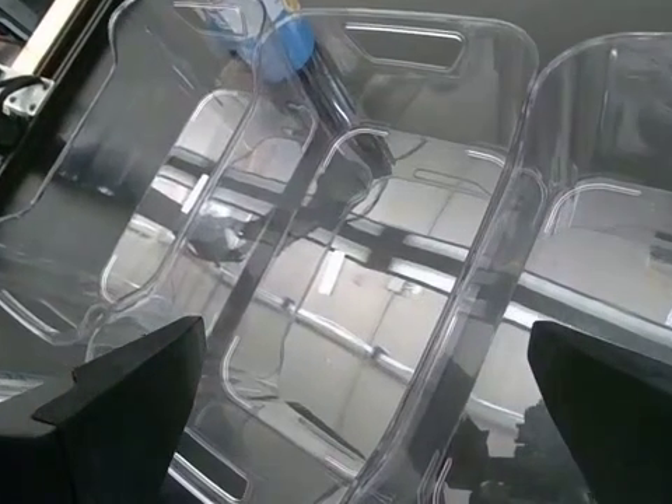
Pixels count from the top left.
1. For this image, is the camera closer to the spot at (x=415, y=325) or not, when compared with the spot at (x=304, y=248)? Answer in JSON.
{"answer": true}
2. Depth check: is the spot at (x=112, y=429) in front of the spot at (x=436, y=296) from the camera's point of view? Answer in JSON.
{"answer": true}
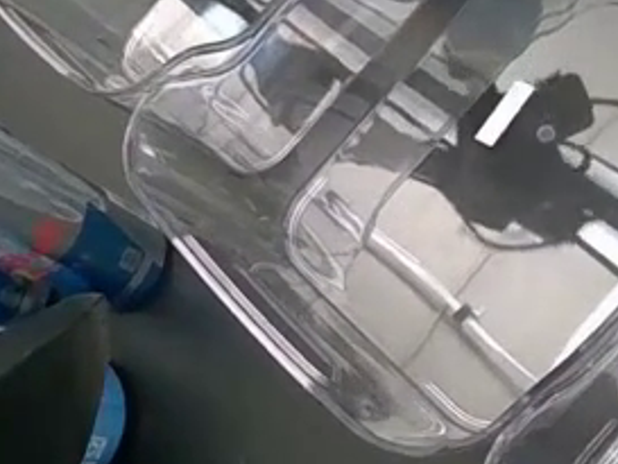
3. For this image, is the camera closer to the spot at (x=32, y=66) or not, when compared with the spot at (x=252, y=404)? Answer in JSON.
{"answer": false}
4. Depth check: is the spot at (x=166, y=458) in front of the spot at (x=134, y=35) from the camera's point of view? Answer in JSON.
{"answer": true}
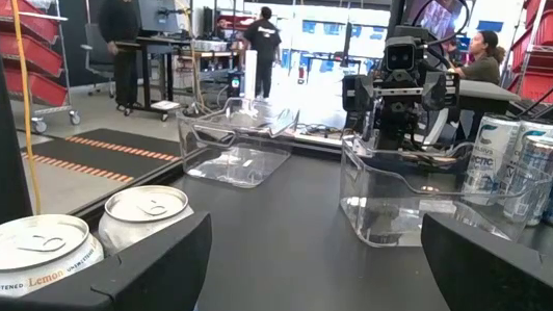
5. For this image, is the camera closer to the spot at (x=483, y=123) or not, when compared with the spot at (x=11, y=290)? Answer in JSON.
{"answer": false}
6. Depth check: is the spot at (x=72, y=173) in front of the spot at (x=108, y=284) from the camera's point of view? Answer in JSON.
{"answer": false}
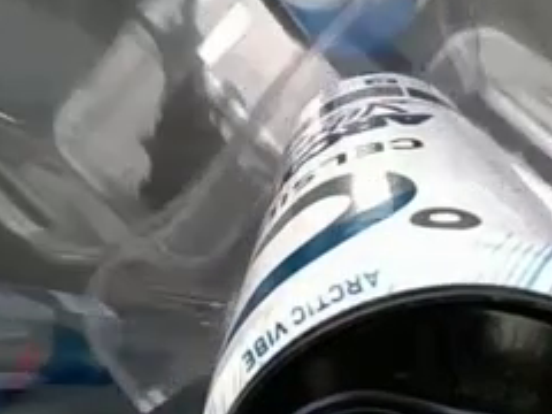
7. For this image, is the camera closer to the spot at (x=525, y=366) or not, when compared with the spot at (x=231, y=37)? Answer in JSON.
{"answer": true}
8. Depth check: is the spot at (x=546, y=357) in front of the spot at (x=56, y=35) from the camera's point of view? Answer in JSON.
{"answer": true}
